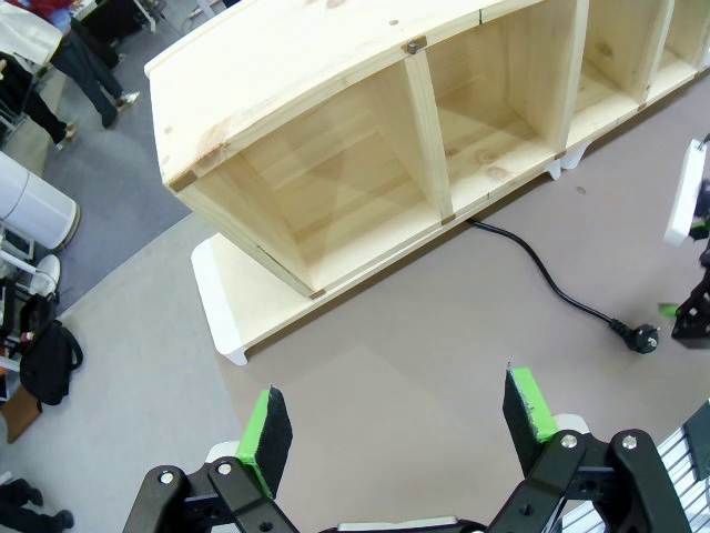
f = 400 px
Q1. Does the point at column 444, row 124 fall at a range of less than 100 centimetres from the camera? Reply YES or NO.
A1. YES

Q2. Does the shelf located at column 279, row 67 fall at a range of less than 10 centimetres from the camera? Reply YES or NO.
A2. NO

Q3. Does the plug located at column 642, row 337 fall at a range of less than 30 centimetres from the camera? Reply YES or NO.
A3. NO

Q4. Does the point at column 401, row 465 fall at a range of less than 100 centimetres from the camera? Reply YES or NO.
A4. YES

Q5. Does the point at column 234, row 82 fall at a range of less than 10 centimetres from the camera? Reply YES or NO.
A5. NO

Q6. Does the point at column 510, row 228 fall at a range of less than 20 centimetres from the camera? Reply YES or NO.
A6. NO

